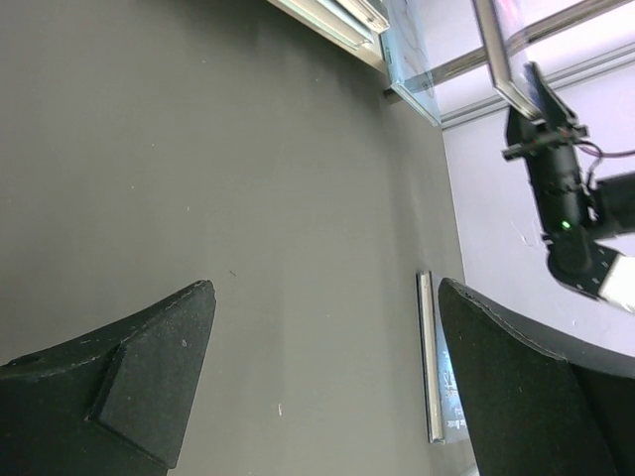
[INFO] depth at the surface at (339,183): 16.6 in
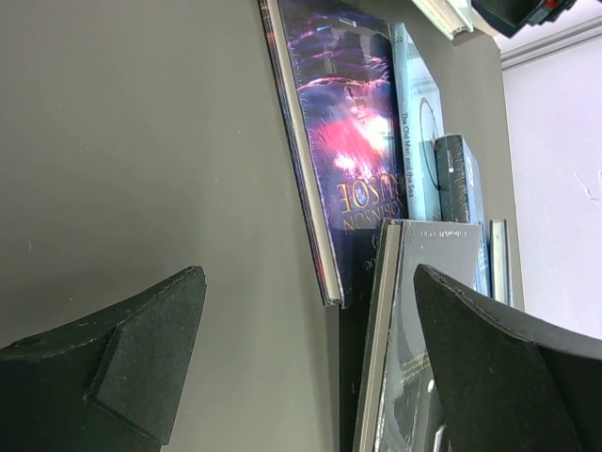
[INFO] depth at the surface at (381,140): 11.7 in
